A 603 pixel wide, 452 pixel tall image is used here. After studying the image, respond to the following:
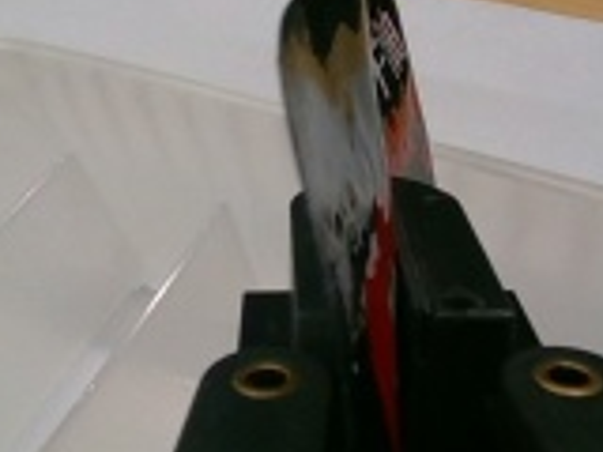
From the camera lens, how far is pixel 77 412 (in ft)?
0.595

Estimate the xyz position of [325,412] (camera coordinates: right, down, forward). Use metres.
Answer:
(0.002, 0.015, 0.067)

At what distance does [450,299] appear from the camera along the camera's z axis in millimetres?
79

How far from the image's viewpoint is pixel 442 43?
336 millimetres

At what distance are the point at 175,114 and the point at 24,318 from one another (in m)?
0.078

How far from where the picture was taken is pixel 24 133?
240 mm

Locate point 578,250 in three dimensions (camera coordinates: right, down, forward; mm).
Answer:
(57, 5, 170)

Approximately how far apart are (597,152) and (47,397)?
0.202m

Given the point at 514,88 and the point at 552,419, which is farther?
the point at 514,88

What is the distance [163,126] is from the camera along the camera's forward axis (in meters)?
0.215

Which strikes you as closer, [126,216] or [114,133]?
[114,133]

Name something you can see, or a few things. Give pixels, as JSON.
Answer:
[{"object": "packet", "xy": [344, 96]}]

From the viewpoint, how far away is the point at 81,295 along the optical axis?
0.839ft

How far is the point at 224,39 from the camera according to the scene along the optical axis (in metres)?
0.359

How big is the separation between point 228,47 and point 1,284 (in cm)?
16.8

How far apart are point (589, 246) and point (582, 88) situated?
0.517ft

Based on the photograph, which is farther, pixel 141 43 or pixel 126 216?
pixel 141 43

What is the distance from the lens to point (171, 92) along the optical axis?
0.669 ft
